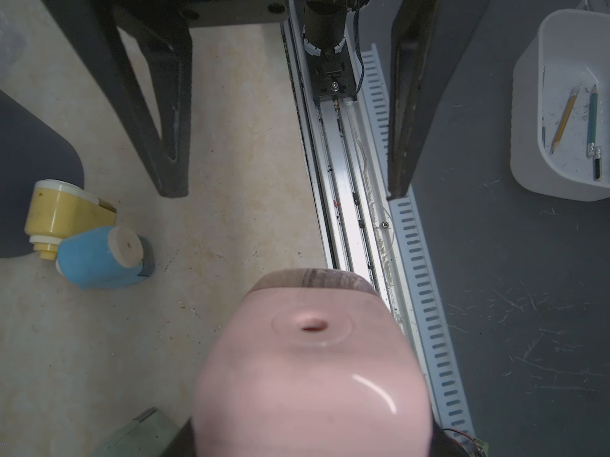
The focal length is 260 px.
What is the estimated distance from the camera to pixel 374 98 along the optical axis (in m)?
0.40

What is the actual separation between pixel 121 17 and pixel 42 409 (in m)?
0.44

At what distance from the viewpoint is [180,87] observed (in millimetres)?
95

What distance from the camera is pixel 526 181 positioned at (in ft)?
1.24

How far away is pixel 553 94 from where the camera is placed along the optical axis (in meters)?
0.40

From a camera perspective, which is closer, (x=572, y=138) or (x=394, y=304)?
(x=394, y=304)

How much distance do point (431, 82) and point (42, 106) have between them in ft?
1.78

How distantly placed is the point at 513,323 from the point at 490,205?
0.514 feet

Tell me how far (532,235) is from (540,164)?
9.4 cm

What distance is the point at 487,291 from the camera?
35.0cm

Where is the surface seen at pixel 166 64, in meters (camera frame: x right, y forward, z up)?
(-0.047, 0.089, 0.052)

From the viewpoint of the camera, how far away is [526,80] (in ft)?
1.24

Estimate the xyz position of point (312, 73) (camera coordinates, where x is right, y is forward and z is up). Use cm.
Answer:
(1.1, 39.1, 21.5)

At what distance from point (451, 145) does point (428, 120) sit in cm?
38.9

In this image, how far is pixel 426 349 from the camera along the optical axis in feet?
1.05

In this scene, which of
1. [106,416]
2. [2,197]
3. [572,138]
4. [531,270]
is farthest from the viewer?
[572,138]

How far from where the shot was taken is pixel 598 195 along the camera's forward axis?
0.35m

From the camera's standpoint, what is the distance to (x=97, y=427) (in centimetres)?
29.2

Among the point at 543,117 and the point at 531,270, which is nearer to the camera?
the point at 531,270

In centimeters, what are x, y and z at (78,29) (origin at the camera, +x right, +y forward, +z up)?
(-5.7, 6.5, 4.6)

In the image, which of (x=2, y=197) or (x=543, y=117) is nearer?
(x=2, y=197)

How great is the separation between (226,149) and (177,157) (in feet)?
0.98

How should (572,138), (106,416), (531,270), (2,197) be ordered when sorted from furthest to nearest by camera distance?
(572,138)
(531,270)
(106,416)
(2,197)
